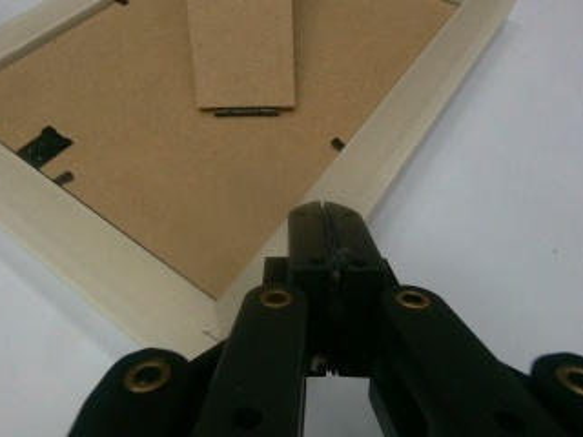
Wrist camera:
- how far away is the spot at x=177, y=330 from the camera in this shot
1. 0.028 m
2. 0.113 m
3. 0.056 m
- 2.
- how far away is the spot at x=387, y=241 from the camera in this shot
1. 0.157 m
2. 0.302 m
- 1.
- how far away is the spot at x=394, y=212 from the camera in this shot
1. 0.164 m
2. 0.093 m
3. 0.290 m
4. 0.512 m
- 1.
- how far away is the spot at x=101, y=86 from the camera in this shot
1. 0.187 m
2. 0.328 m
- 1.
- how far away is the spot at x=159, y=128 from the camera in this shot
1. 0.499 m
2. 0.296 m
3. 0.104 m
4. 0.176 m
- 4.
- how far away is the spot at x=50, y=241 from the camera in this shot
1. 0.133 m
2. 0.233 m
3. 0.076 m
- 1.
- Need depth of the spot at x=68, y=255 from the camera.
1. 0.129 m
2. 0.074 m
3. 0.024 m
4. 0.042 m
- 1.
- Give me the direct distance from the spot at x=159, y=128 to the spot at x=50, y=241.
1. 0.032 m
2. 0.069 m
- 2.
